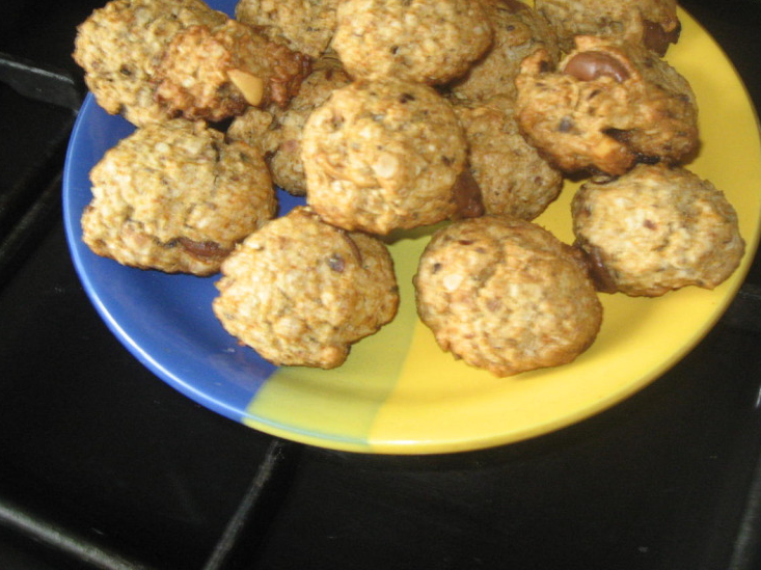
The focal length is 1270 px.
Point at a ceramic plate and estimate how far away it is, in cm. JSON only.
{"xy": [403, 350], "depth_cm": 40.7}
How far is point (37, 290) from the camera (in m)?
0.445
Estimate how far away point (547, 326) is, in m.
0.384
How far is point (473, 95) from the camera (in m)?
0.459
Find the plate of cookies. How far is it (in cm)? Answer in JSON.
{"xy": [413, 180], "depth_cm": 39.7}
